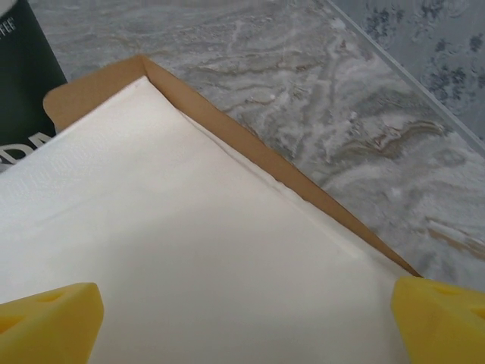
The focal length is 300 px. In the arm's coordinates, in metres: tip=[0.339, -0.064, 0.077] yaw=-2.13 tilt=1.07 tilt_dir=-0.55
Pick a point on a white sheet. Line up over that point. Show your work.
White sheet: at (214, 267)
Where the gripper would land: (249, 311)
Error right in the image ≈ -0.014 m
Error up in the image ≈ 0.017 m
Image right, in the arm's axes = (cos(yaw), sin(yaw)) = (cos(-2.13), sin(-2.13)) = (-0.531, -0.848)
Image up, in the arm's axes = (-sin(yaw), cos(yaw)) = (0.848, -0.531)
Move = error right × image right + error up × image up = -0.014 × (-0.531, -0.848) + 0.017 × (0.848, -0.531) = (0.022, 0.003) m
Goal = tip + move = (0.339, -0.064) + (0.022, 0.003) = (0.361, -0.061) m
Length of the move = √(0.022² + 0.003²) = 0.022 m
Lined up to begin with (within 0.02 m)? 0.022 ≥ 0.02, so no
